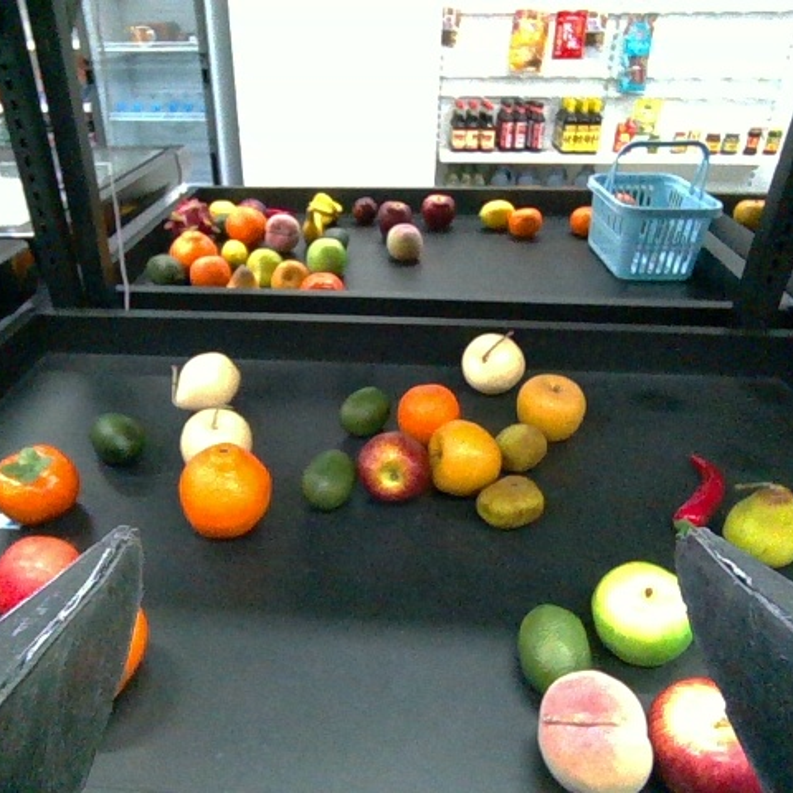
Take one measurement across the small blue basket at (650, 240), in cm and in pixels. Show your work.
Real size ≈ 25.1 cm
Edges: (593, 210), (722, 210)
Size in the image = 722 - 593 = 129 px
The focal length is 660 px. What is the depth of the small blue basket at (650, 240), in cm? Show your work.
Distance = focal length · real size / size in the image = 660 · 25.1 / 129 = 128.4 cm
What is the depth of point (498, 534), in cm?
69.9
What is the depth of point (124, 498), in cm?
76.2
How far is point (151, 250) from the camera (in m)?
1.400
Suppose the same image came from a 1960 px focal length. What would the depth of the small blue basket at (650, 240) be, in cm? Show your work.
Distance = focal length · real size / size in the image = 1960 · 25.1 / 129 = 381.4 cm
